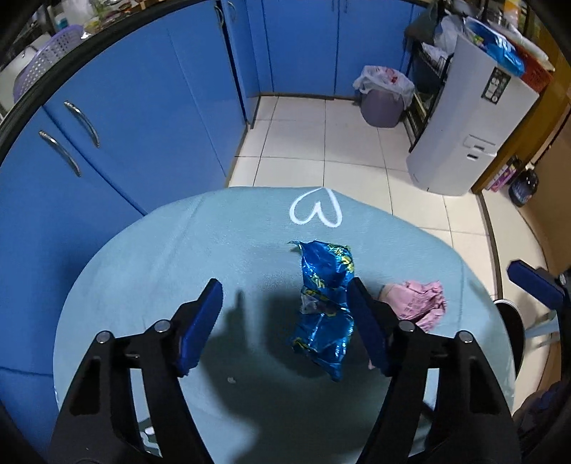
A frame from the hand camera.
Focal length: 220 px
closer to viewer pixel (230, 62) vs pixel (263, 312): pixel (263, 312)
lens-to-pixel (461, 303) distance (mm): 127
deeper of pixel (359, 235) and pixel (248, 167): pixel (248, 167)
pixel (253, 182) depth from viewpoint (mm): 927
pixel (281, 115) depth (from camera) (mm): 1125
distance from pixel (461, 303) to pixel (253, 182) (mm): 885
